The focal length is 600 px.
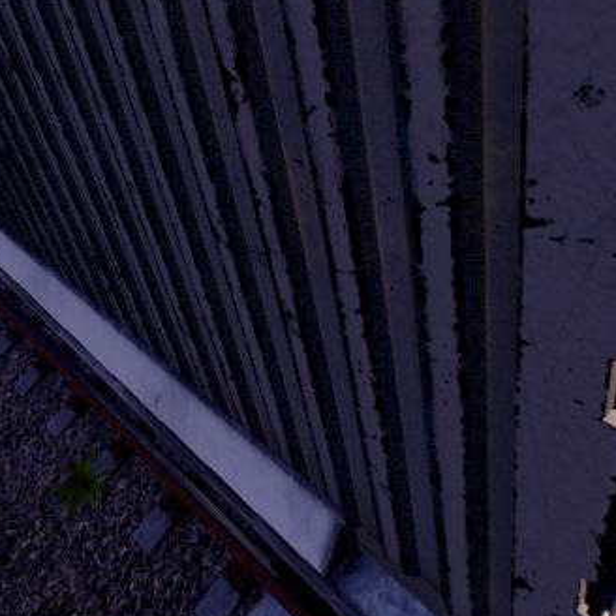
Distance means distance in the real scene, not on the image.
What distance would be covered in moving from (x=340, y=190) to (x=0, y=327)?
6475 millimetres

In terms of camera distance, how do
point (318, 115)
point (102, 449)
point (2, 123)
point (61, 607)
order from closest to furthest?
point (318, 115), point (2, 123), point (61, 607), point (102, 449)

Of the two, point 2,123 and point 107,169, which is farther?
point 2,123

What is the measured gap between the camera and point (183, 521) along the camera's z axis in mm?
4629

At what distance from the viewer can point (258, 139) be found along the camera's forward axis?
4.92 ft

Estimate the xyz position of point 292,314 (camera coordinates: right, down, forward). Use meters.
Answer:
(-0.06, 0.01, 1.93)

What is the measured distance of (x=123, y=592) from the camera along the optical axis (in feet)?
14.4

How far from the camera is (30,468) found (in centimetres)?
529

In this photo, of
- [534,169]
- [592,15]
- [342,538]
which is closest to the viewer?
[592,15]

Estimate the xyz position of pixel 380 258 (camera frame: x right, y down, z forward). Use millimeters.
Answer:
(170, -130, 1496)

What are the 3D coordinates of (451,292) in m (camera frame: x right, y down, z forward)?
(0.30, -0.04, 1.34)

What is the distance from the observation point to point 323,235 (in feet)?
5.15

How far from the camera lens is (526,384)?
1276 mm

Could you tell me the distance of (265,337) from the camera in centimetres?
223

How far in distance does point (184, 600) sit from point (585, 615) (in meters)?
3.24

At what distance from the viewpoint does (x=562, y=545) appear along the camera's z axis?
153 centimetres

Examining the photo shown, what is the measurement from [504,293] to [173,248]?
4.91 feet

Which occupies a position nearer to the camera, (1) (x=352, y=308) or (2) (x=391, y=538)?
(1) (x=352, y=308)

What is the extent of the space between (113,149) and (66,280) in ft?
7.17

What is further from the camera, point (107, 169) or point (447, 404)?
point (107, 169)

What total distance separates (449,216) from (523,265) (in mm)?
181

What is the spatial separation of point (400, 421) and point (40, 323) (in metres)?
5.70

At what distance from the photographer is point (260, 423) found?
9.38 ft
